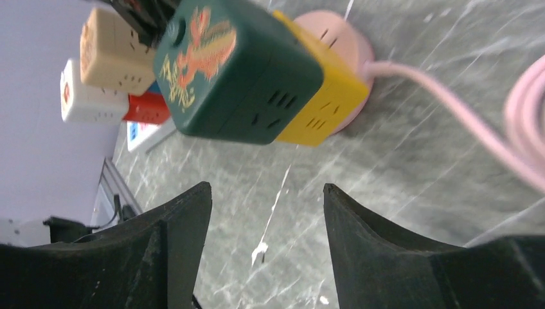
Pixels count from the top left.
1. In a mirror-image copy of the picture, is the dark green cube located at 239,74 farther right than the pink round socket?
Yes
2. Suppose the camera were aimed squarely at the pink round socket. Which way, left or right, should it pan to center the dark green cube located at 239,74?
Left
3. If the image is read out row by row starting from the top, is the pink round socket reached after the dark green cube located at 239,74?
No
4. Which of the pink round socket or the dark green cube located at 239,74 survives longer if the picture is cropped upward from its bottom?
The pink round socket
